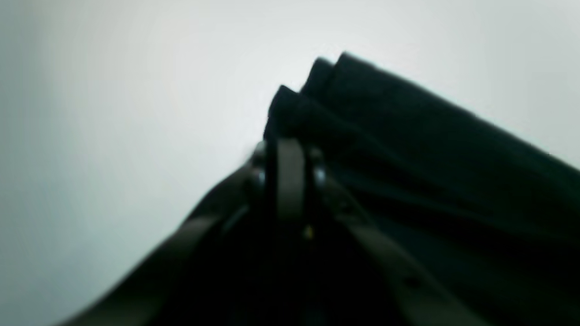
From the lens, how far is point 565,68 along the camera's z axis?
24.5 centimetres

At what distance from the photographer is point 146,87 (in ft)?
0.641

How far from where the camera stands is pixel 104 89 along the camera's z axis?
0.192 m

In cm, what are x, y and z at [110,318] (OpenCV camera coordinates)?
(-3.0, 2.6, 5.0)

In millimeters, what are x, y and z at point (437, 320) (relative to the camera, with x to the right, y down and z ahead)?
(26, 27, 54)

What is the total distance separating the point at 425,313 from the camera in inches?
2.18

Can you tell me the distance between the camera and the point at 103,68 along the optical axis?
0.633 ft

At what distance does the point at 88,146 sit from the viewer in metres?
0.188

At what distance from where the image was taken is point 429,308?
5.7 cm

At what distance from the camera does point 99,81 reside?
0.192m

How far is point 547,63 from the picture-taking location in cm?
24.4
